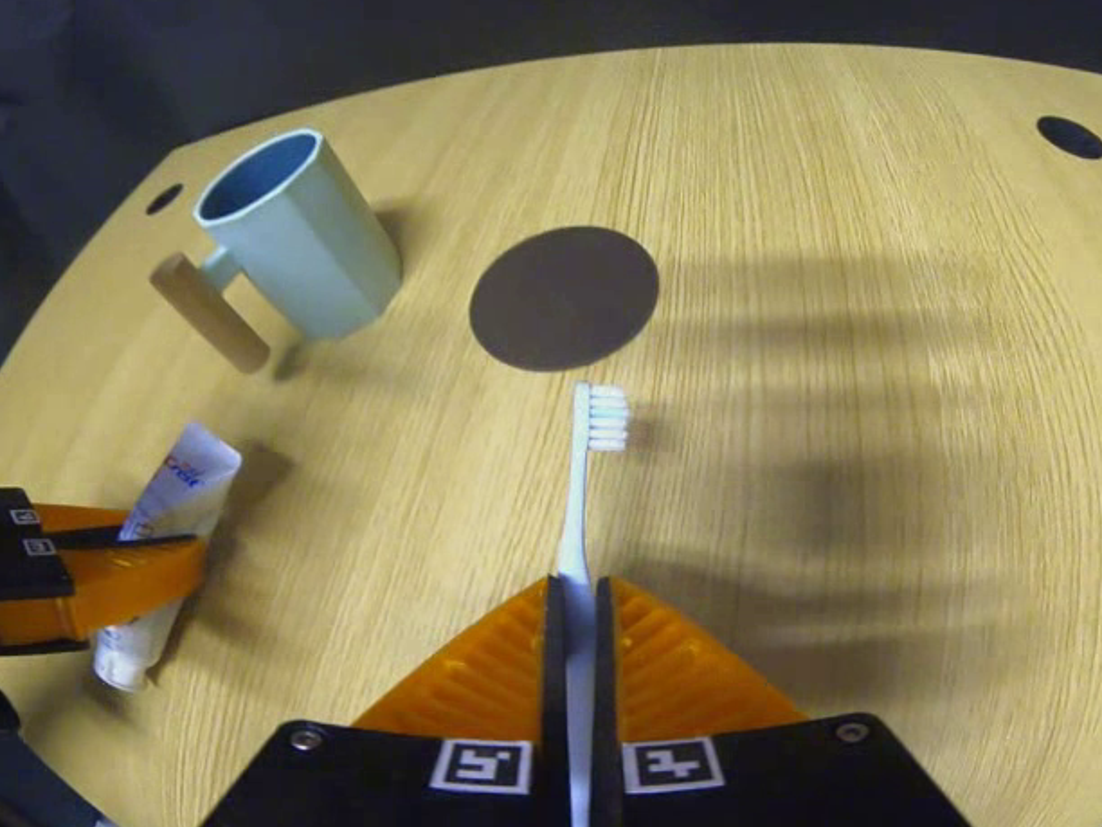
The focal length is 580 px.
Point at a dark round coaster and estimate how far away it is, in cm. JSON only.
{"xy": [569, 289], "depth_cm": 27.0}
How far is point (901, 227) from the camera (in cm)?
24.8
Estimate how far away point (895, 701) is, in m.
0.128
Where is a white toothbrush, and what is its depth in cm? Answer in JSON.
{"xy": [602, 406], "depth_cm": 17.8}
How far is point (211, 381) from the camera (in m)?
0.295
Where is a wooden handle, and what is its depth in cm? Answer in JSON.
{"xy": [177, 280], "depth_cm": 20.3}
